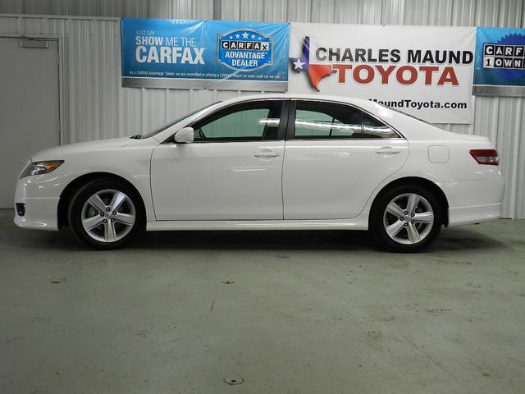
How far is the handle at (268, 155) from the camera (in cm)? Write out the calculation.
Endpoints: (253, 155), (280, 154)
Actual size: about 24.1 cm
Size in pixels = sqrt((280 - 253)^2 + (155 - 154)^2) = 27 px
Focal length: about 580 px
Distance from the camera = focal length * actual size / size in pixels = 580 * 24.1 / 27 = 517.7 cm
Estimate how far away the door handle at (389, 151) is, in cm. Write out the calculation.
Endpoints: (375, 151), (400, 151)
Actual size: about 23.4 cm
Size in pixels = 400 - 375 = 25 px
Distance from the camera = focal length * actual size / size in pixels = 580 * 23.4 / 25 = 542.9 cm
